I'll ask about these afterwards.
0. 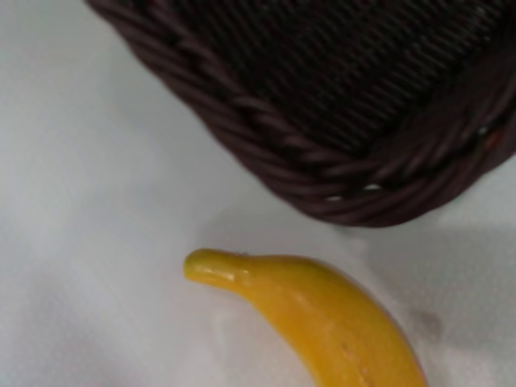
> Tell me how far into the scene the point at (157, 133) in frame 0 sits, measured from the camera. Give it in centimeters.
25.0 cm
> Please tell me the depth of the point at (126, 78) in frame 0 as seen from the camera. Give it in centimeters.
25.8 cm
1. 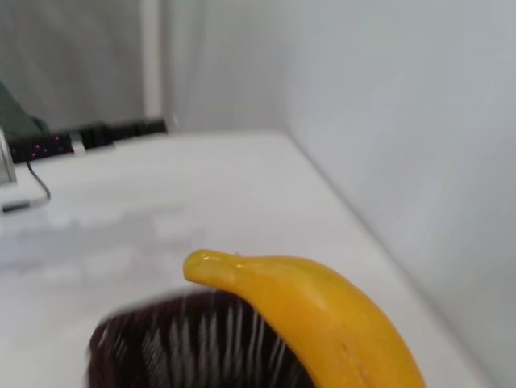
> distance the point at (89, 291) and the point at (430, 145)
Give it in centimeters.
32.4 cm
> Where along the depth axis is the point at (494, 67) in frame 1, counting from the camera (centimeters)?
36.3 cm
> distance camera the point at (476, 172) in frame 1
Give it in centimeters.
39.3 cm
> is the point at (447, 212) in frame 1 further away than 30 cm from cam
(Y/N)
Y
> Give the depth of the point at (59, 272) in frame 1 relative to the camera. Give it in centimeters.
43.3 cm
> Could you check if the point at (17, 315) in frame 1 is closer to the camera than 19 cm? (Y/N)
N
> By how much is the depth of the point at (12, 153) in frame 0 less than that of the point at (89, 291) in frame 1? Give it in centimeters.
17.3 cm
